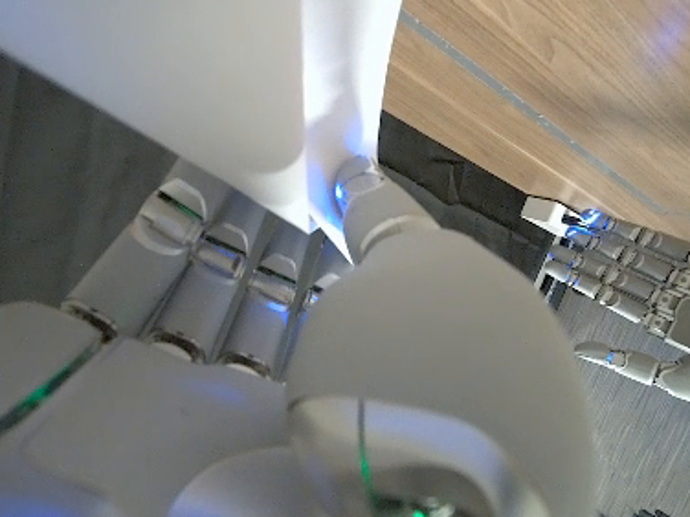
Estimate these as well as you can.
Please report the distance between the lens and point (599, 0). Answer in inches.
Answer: 10.8 inches
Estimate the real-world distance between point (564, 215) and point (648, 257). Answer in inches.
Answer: 18.9 inches
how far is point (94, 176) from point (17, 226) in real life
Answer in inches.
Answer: 5.2 inches
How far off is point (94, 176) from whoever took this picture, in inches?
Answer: 23.6 inches
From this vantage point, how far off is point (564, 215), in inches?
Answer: 34.4 inches
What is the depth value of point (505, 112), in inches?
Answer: 19.7 inches
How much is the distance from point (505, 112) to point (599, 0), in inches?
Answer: 9.0 inches
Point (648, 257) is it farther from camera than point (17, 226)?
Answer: no
